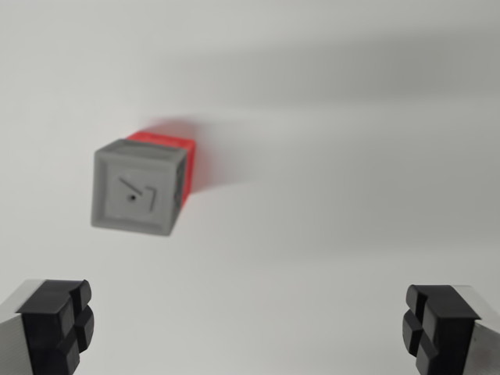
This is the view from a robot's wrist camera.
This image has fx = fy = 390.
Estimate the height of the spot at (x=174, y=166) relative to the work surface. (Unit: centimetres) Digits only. 10.4
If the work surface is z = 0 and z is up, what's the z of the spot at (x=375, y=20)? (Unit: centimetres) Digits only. 0.0
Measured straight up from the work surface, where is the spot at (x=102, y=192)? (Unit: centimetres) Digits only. 10.5
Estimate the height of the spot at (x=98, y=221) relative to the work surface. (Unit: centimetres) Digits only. 10.6
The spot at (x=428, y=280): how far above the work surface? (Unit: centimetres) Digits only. 0.0
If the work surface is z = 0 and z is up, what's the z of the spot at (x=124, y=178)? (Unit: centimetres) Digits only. 10.4
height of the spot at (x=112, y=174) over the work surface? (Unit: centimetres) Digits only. 10.5
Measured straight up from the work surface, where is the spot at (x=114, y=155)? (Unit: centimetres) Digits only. 10.4
